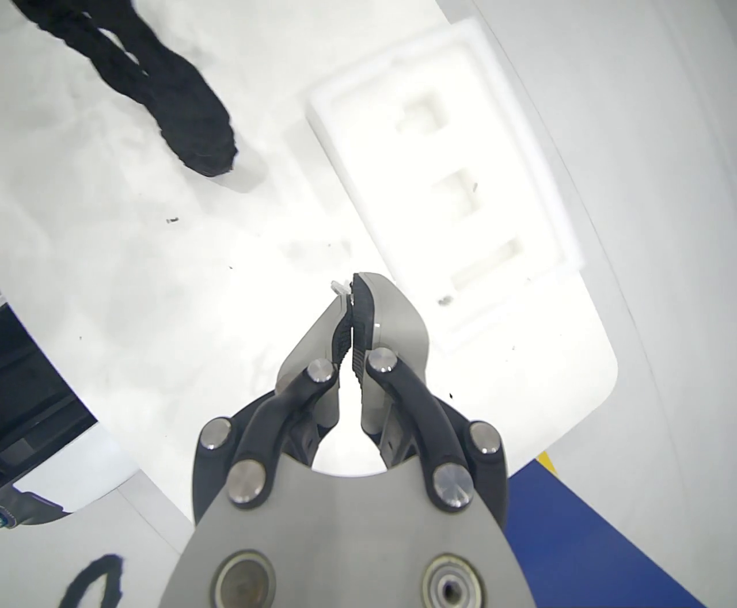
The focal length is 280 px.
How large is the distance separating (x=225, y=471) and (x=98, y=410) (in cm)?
37.1

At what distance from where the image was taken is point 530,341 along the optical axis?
367mm

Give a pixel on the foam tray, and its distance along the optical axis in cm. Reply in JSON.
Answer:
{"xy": [459, 189], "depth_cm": 30.0}

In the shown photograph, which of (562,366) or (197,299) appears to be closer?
(197,299)

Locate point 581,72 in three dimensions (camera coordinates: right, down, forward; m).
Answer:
(0.858, -0.846, 0.962)

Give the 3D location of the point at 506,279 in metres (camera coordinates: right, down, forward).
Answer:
(0.171, -0.015, 0.315)

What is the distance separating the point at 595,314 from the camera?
0.379 m

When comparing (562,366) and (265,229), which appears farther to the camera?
(562,366)

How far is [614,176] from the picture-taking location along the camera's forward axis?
101.4 cm

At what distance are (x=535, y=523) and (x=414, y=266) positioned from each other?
412 millimetres

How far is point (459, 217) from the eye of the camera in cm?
30.3

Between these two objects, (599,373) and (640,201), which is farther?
(640,201)

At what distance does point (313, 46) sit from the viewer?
0.950 feet

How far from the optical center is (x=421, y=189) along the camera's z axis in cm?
29.2

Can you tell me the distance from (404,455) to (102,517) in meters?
1.505

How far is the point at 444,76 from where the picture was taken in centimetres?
27.8

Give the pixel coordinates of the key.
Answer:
(338, 285)

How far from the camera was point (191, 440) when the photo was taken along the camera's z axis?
31.6 centimetres

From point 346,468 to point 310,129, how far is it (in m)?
0.411
